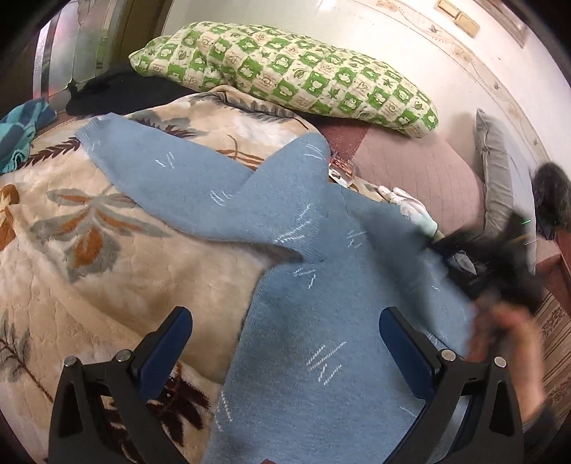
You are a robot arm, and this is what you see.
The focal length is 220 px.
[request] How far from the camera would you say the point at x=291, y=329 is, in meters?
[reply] About 0.169 meters.
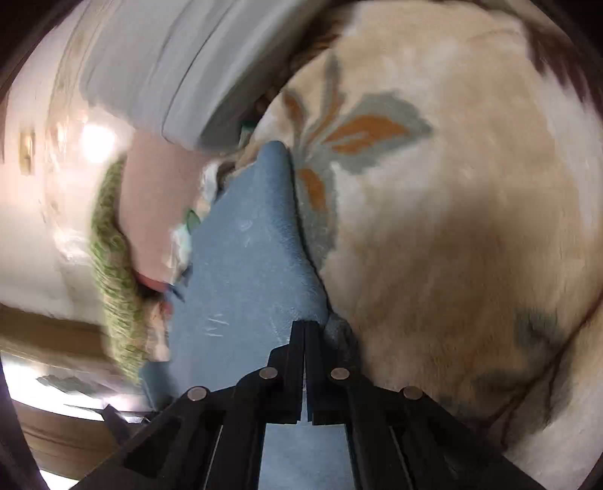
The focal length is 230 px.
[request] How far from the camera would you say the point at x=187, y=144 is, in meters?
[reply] About 0.168 meters.
